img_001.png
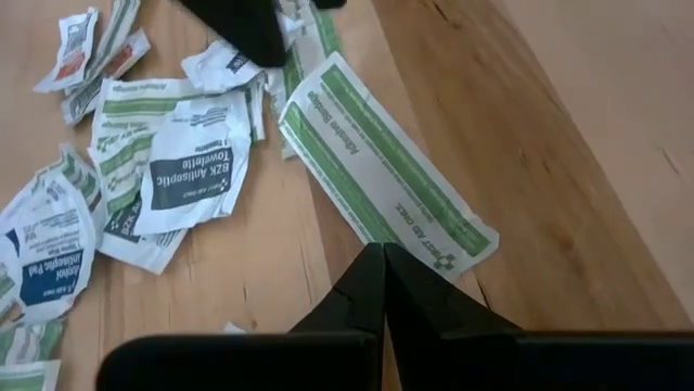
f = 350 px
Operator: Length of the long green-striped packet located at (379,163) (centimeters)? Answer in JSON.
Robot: {"estimate_cm": 9.0}
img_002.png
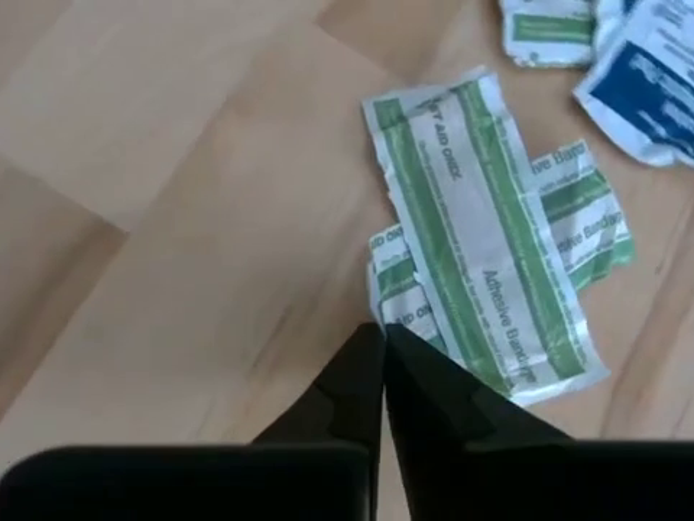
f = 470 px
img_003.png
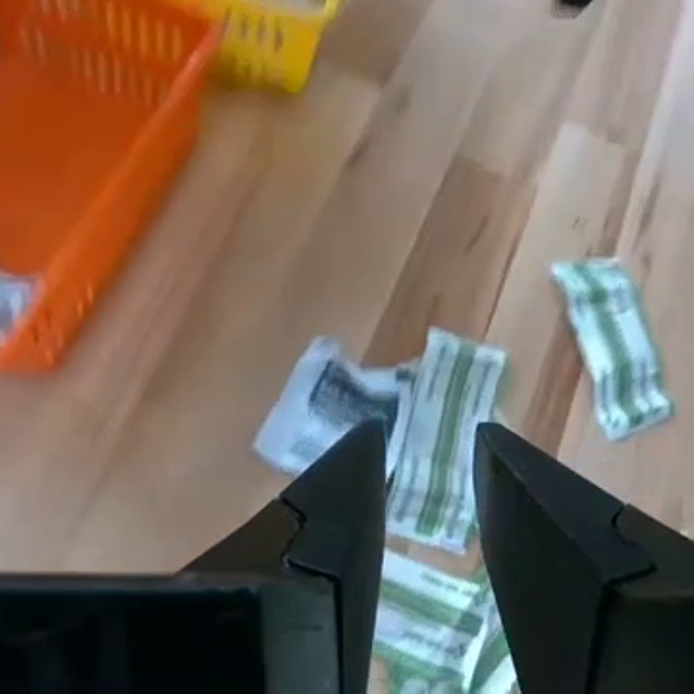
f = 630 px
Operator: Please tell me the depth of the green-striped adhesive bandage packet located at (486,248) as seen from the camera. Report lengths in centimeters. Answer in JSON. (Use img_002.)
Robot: {"estimate_cm": 11.8}
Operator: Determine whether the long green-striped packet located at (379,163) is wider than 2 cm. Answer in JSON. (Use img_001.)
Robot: {"estimate": true}
